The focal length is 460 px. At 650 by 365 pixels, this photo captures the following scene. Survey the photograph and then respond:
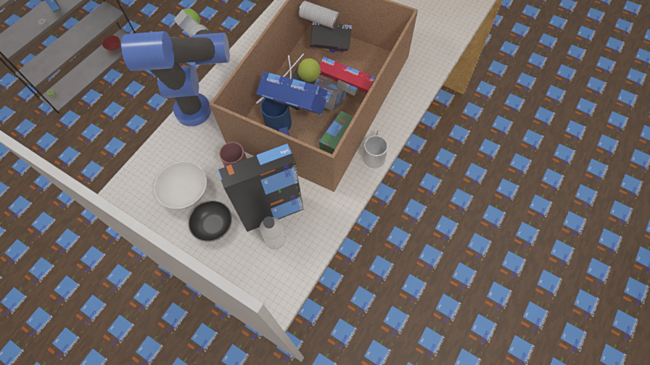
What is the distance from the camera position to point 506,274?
2.020 m

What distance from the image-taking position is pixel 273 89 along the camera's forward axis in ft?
4.470

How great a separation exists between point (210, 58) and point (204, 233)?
0.540 metres

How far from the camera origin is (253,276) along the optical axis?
1.318 metres

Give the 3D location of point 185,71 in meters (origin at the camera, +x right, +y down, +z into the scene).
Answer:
(-0.422, -0.336, 1.383)

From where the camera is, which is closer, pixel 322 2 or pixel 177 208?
pixel 177 208

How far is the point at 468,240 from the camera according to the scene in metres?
2.092

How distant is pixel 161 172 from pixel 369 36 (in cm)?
86.2

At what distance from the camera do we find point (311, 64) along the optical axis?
1378 millimetres

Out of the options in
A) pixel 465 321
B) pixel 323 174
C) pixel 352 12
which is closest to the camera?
pixel 323 174

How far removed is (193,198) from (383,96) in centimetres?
69.7

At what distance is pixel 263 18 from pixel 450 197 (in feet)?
3.849

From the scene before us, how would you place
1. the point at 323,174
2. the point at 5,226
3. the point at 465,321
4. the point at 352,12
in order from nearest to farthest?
the point at 323,174 → the point at 352,12 → the point at 465,321 → the point at 5,226

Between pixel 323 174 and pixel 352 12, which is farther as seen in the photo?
pixel 352 12

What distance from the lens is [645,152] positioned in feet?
7.431

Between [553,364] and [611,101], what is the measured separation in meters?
1.408

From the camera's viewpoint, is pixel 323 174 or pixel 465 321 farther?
pixel 465 321

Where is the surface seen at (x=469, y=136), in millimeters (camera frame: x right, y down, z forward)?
(732, -234, 2330)

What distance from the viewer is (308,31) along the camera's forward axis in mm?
1713

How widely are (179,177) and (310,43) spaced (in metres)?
0.623

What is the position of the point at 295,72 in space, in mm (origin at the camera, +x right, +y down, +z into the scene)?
(-93, -346, 1443)

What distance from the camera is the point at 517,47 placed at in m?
2.573

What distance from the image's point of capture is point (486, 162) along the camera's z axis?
7.425ft
